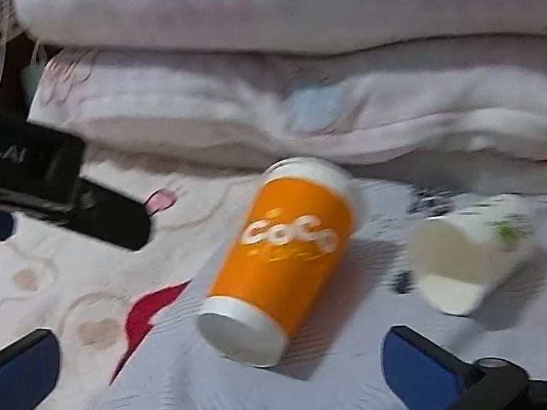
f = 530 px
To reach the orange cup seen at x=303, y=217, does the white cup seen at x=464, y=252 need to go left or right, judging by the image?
Left.
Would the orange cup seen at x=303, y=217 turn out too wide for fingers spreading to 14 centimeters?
No.
